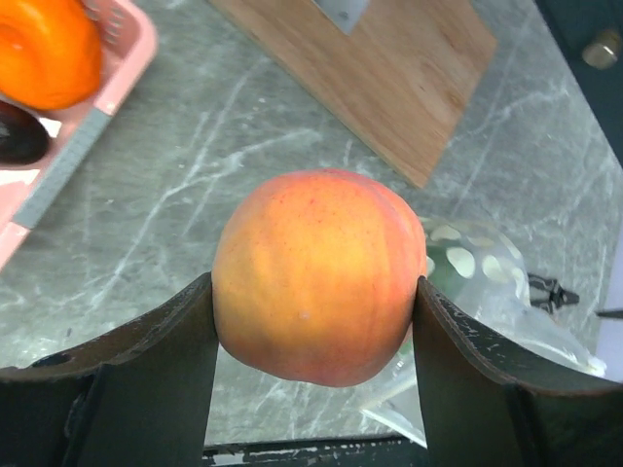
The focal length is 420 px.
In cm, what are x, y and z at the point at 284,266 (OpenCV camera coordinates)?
(-0.7, 0.9, 11.5)

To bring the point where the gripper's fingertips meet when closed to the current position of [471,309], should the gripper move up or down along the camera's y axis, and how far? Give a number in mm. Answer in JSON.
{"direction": "down", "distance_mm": 41}

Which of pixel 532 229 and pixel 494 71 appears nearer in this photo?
pixel 494 71

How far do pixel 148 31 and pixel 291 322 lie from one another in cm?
23.0

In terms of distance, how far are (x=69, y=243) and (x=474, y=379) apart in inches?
13.03

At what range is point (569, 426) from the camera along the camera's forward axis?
0.048 meters

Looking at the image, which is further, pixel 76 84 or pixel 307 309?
pixel 76 84

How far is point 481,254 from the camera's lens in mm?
358

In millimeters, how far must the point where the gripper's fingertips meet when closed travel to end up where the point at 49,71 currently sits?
223

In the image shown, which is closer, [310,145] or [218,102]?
[218,102]

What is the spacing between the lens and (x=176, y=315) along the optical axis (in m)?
0.104

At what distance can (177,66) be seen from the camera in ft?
1.156

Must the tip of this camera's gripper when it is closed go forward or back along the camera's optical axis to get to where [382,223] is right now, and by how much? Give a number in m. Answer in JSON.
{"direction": "back", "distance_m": 0.026}

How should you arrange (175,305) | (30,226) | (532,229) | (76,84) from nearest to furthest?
1. (175,305)
2. (30,226)
3. (76,84)
4. (532,229)

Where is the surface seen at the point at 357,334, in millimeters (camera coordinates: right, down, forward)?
(13, 28, 116)

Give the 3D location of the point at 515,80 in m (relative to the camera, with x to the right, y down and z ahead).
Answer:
(0.277, -0.208, 0.550)

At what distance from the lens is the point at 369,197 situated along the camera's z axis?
5.03 inches

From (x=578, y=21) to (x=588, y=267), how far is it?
66.2cm

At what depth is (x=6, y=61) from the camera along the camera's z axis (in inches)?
10.23

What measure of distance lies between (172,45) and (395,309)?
320mm

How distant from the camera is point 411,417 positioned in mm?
291

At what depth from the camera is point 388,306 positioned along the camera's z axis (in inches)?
4.64

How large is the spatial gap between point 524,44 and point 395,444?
1.806 feet

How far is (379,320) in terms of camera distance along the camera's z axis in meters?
0.117

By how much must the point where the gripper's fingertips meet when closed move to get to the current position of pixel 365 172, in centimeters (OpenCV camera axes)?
(5.5, -8.4, 30.1)

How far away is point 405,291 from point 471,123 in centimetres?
46.0

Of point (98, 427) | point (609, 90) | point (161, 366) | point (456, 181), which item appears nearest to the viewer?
point (98, 427)
